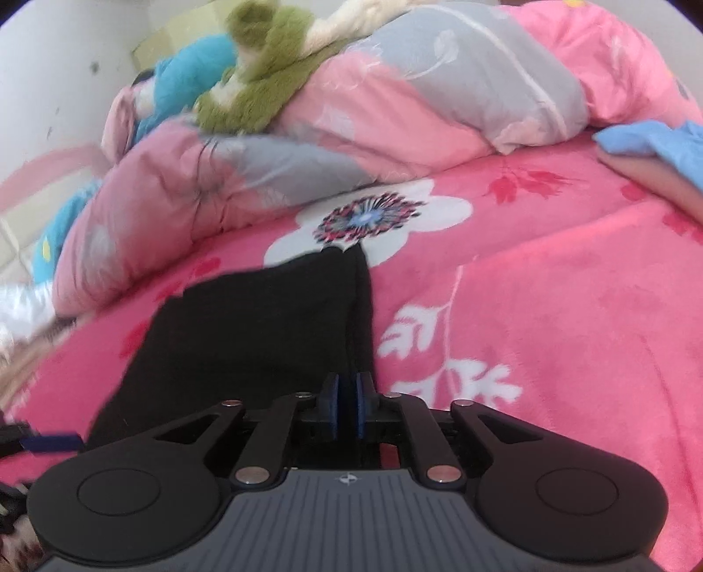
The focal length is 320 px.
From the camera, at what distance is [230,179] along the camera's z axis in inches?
16.40

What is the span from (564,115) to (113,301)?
0.798 meters

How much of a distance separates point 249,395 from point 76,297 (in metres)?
0.506

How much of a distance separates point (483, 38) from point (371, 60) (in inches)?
6.41

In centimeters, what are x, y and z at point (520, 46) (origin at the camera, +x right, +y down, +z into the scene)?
(24.1, -35.7, 30.8)

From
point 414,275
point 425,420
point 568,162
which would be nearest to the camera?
point 425,420

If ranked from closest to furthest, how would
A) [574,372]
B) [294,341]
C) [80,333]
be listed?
[574,372]
[294,341]
[80,333]

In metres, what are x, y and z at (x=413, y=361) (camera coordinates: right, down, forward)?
(0.035, 0.032, 0.173)

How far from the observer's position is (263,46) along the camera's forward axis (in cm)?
31.8

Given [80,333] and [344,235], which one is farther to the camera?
[80,333]

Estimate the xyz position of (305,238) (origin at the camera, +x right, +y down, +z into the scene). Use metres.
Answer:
(-0.052, -0.076, 0.389)

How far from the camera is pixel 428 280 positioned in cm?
23.4

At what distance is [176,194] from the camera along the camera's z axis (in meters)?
0.415

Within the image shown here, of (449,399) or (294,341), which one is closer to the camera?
(449,399)

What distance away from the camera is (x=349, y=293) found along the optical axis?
231 millimetres

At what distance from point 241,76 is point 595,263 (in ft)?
1.598

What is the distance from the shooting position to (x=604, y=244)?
7.96 inches

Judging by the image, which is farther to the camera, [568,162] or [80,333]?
[80,333]

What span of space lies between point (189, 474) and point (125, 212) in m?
0.471

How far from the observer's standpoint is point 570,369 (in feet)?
0.438

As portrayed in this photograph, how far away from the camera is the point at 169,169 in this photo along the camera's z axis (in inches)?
15.18

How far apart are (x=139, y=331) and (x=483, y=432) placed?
396 mm

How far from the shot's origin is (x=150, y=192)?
0.387 metres
